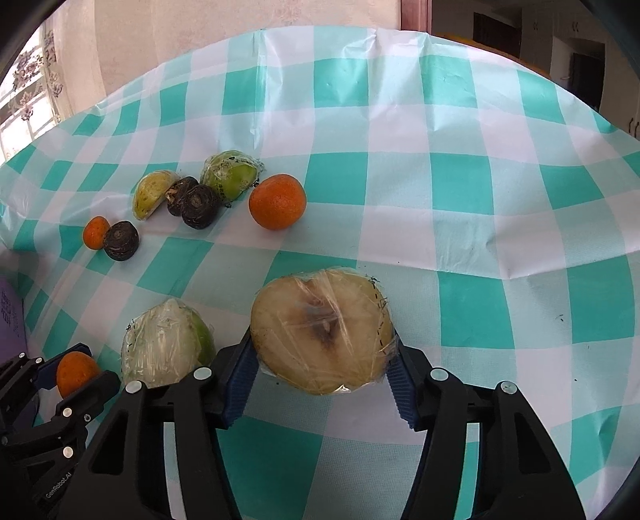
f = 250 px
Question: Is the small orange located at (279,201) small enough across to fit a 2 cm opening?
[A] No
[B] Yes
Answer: A

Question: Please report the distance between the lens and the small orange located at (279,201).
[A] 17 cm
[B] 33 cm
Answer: A

